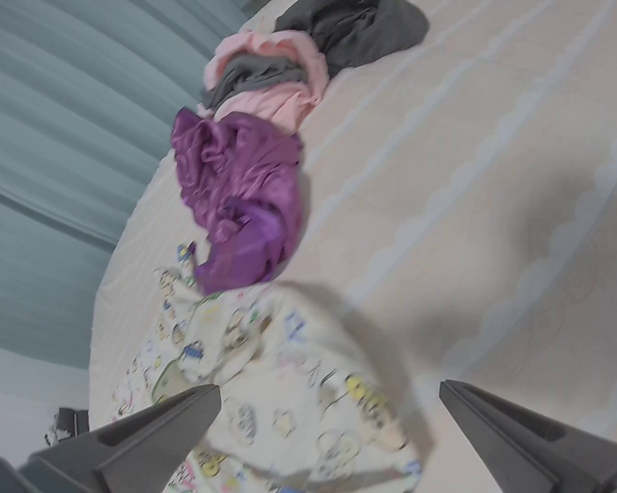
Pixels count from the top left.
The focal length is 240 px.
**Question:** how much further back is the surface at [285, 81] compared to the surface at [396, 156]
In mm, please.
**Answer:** 91

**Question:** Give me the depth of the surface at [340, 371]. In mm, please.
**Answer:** 143

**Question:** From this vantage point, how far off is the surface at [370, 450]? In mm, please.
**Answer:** 111

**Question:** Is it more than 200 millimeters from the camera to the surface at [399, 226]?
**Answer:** No

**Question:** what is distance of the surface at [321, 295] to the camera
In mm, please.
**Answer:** 179

